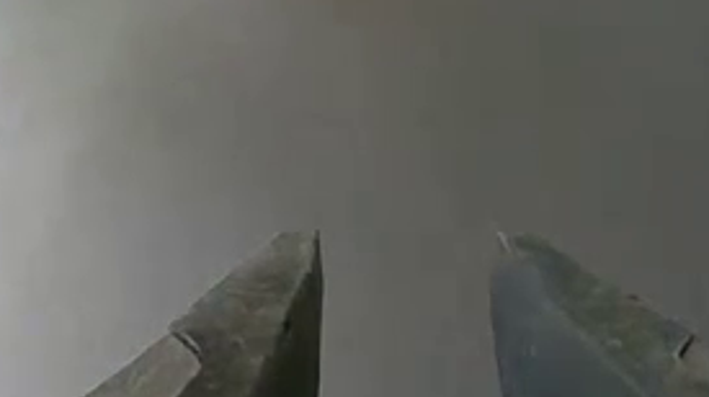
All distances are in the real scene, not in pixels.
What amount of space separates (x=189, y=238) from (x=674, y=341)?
20.6cm

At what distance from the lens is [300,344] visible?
0.084 meters

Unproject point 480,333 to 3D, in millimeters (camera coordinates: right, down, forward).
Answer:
(32, 34, 219)

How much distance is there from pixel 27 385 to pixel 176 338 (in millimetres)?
209

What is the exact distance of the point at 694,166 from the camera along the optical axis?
0.715 feet

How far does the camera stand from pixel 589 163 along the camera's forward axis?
0.228 m

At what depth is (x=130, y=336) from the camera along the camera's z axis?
255mm

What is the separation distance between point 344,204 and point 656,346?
0.178 m

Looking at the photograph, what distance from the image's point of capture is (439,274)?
0.753 ft

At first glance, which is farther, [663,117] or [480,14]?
[480,14]

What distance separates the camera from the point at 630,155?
225 mm

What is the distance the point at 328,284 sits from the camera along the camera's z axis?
0.786ft

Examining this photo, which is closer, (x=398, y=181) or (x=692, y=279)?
(x=692, y=279)

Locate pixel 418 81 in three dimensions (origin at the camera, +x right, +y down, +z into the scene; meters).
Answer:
(0.020, -0.037, 0.260)

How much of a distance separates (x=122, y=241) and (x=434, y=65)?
0.377 ft

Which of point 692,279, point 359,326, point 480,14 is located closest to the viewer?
point 692,279

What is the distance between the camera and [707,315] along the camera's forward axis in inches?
7.95

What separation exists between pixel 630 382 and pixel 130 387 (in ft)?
0.128

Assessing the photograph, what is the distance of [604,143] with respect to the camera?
23.0cm

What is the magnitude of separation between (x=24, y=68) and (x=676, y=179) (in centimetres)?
24.7

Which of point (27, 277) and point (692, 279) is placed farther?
point (27, 277)

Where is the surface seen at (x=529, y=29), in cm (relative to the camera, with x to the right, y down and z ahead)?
(5.4, -5.2, 25.4)

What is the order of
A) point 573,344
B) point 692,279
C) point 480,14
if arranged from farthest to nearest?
point 480,14, point 692,279, point 573,344
